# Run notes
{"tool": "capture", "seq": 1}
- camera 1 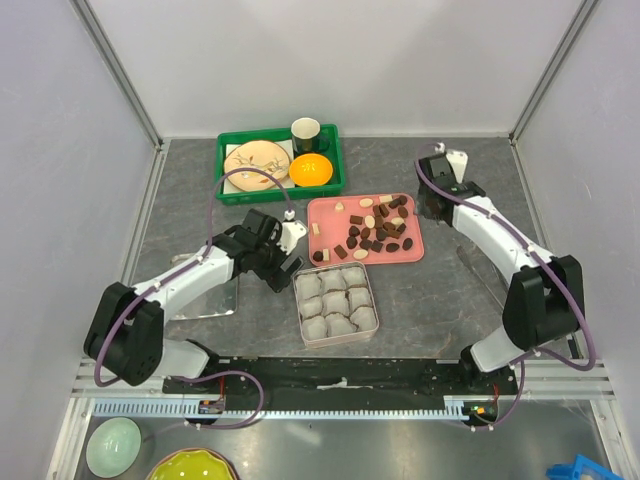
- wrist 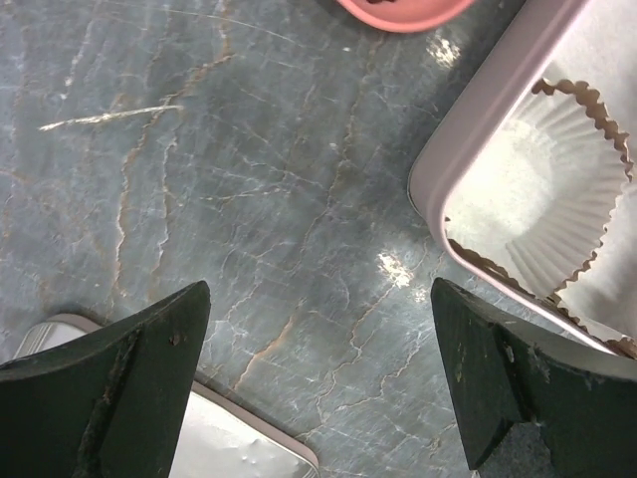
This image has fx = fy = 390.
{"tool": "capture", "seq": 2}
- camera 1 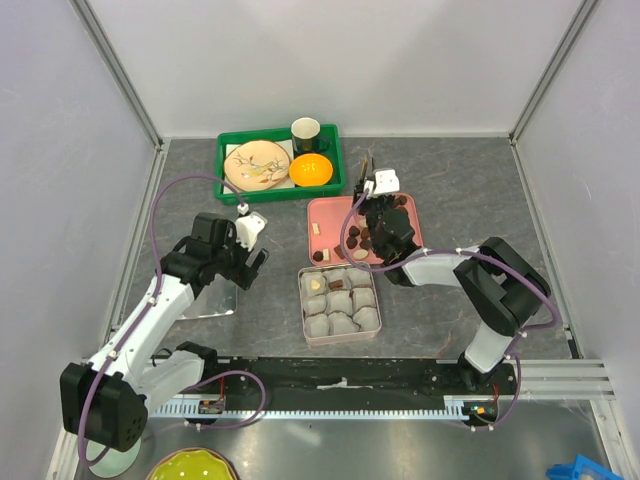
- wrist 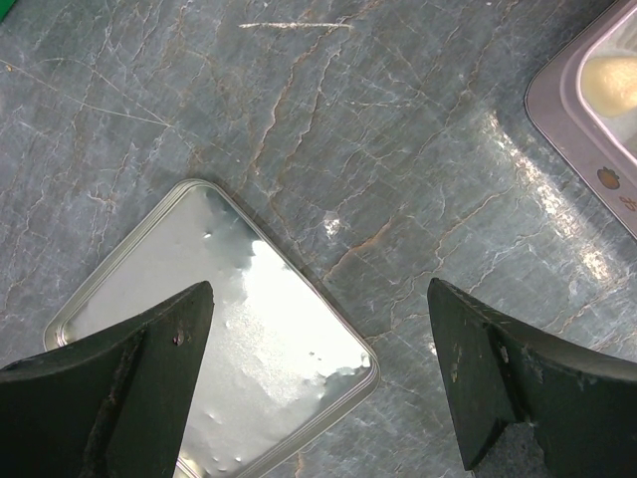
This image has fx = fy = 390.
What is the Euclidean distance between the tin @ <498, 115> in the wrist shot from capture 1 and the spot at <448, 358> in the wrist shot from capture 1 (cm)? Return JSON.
{"answer_cm": 7.8}
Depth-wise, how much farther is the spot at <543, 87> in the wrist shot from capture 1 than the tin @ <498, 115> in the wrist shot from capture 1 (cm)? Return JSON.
{"answer_cm": 3.5}
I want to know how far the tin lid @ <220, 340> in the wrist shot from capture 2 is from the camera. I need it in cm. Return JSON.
{"answer_cm": 27.2}
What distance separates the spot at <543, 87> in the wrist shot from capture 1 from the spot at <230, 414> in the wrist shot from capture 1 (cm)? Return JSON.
{"answer_cm": 22.5}
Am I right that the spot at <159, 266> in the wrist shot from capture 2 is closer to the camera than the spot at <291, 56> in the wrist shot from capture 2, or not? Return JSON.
{"answer": false}
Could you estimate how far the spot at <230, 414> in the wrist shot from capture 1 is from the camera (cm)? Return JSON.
{"answer_cm": 22.5}
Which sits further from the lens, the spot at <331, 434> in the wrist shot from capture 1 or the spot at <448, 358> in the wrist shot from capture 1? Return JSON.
{"answer": "spot at <331, 434> in the wrist shot from capture 1"}
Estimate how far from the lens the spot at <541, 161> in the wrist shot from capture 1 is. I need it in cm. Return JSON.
{"answer_cm": 16.6}
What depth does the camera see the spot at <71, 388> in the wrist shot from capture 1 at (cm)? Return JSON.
{"answer_cm": 6.8}
